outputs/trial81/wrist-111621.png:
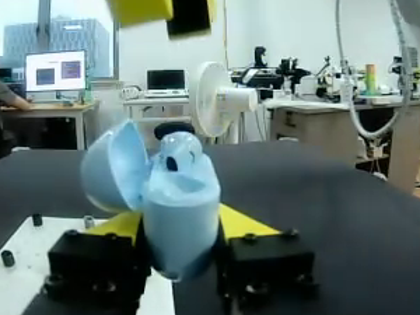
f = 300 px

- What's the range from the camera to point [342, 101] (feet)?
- 5.1 feet
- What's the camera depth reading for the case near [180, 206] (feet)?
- 0.3 feet
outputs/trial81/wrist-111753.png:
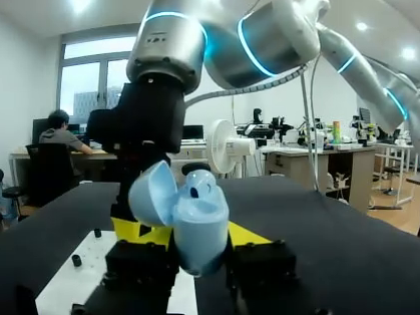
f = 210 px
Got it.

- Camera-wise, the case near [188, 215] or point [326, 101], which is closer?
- The case near [188, 215]
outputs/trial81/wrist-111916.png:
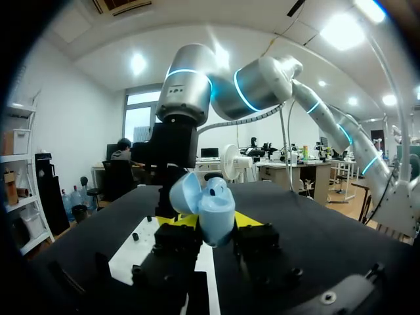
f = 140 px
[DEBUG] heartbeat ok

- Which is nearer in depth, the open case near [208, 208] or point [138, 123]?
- The open case near [208, 208]
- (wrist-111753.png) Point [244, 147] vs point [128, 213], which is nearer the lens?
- Point [128, 213]
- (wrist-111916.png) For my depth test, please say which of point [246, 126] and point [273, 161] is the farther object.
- Point [246, 126]
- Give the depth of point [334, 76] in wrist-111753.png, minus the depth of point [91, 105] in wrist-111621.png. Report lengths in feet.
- 2.6 feet
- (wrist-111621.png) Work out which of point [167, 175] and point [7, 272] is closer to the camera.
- Point [167, 175]
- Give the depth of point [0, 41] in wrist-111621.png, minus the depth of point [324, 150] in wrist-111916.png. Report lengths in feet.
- 3.1 feet
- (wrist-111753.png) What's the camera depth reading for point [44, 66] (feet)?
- 7.4 feet
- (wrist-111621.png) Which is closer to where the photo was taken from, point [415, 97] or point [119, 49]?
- Point [415, 97]
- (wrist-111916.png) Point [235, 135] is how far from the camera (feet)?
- 9.2 feet
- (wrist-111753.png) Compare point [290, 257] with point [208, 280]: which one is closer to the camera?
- Point [290, 257]
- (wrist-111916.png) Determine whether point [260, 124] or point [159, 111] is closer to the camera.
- Point [159, 111]
